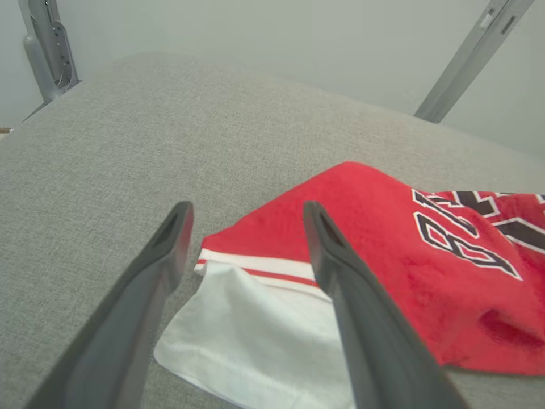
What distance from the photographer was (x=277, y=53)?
2.206 ft

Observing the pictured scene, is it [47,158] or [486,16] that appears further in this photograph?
[486,16]

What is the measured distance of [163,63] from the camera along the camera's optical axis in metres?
0.38

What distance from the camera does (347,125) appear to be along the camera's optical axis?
0.36 m

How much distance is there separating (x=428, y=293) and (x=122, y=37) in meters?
0.85

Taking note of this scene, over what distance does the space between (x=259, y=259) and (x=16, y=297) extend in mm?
152

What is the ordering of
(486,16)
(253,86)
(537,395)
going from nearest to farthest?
(537,395) → (253,86) → (486,16)

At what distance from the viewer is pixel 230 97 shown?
340 millimetres

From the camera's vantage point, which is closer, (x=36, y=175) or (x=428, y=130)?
(x=36, y=175)

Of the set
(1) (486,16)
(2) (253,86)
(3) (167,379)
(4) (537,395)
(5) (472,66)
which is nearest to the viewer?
(3) (167,379)

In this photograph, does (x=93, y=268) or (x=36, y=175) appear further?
(x=36, y=175)

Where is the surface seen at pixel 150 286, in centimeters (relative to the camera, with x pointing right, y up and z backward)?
(-3.1, -2.1, -6.8)

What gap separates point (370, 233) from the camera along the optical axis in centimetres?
18.6

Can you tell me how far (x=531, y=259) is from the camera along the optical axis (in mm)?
217

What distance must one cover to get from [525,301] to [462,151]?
0.873ft

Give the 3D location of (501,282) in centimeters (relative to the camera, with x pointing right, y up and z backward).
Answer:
(13.9, -4.8, -18.3)

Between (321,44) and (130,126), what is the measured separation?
0.55m

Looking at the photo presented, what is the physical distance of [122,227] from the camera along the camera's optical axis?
0.19m

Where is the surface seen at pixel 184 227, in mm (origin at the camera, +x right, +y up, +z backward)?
(-29, -8, -90)

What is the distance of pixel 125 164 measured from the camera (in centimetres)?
23.0

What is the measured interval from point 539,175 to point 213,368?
1.597 ft

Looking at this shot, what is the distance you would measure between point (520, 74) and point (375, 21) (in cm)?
35.9

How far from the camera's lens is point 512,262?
20.2 centimetres
